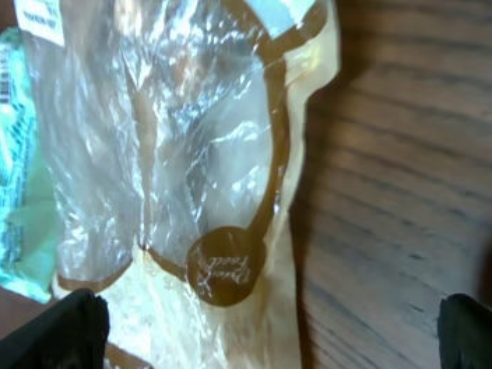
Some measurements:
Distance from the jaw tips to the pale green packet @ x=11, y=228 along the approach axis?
3.6 in.
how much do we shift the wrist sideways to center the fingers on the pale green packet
Left 4.6 in.
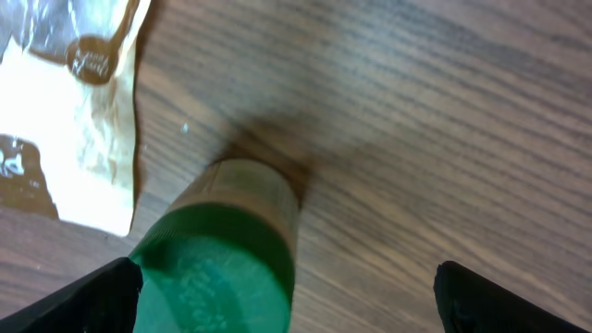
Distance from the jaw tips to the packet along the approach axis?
2.9 in.
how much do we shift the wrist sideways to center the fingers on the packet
Left 4.1 in.
